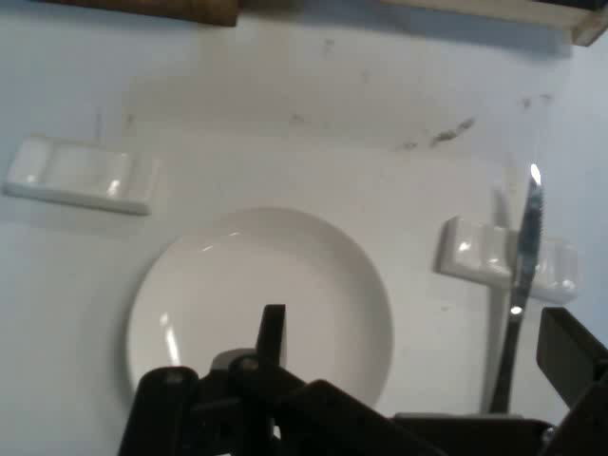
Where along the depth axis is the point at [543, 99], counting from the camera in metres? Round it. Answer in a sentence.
It's 0.50 m away.
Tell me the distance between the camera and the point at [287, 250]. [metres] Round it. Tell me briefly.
Somewhere near 0.43 m.
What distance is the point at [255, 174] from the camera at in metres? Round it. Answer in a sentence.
I'd estimate 0.45 m.
